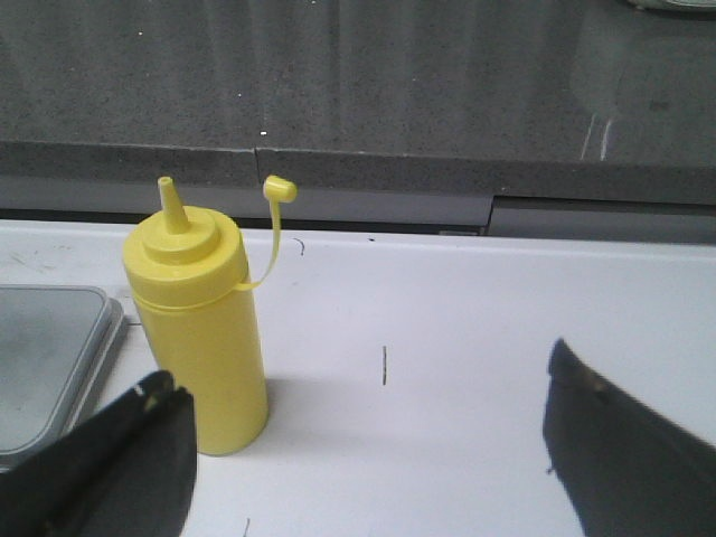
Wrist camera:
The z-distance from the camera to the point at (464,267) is 52 centimeters.
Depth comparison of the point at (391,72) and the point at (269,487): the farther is the point at (391,72).
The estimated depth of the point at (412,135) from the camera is 52 centimeters.
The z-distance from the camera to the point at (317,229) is 57 centimeters.
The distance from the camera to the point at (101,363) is 41 centimeters.
